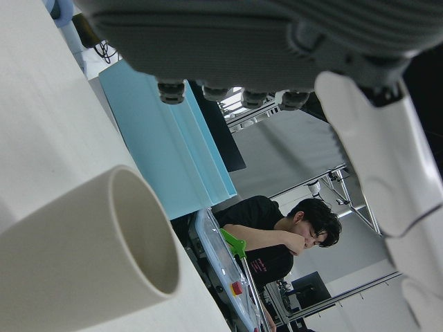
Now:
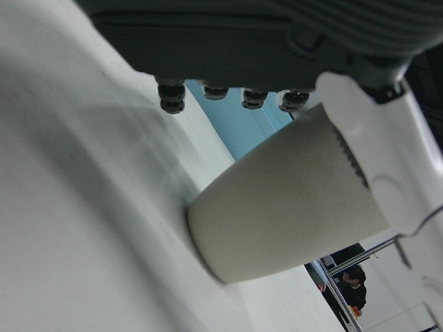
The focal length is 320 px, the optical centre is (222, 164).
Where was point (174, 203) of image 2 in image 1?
hidden
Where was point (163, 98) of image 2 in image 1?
on the gripper
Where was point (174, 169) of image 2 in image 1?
hidden
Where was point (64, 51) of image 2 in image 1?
out of view
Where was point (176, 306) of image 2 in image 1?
out of view
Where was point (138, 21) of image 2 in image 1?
on the gripper
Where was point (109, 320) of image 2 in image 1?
out of view
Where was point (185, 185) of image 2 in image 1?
hidden
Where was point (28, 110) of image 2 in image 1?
out of view
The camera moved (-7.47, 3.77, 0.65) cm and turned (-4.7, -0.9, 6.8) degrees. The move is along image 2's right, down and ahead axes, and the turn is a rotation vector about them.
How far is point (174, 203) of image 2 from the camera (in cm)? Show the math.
In image 1: hidden, so can't triangulate
Depth by eye ≈ 18.3 cm
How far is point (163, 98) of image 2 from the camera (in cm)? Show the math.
In image 1: it moves with the camera, so can't triangulate
Depth by eye ≈ 16.3 cm
